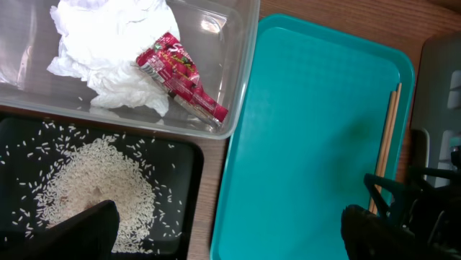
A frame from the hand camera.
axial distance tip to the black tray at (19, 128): 0.20 metres
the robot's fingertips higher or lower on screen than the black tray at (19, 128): lower
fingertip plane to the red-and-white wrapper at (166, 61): 0.23 metres
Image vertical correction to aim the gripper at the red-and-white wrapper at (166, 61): up
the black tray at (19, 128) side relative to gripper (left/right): left
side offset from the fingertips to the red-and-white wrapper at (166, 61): left by 0.08 metres
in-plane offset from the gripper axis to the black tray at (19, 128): left by 0.27 metres; down by 0.06 metres
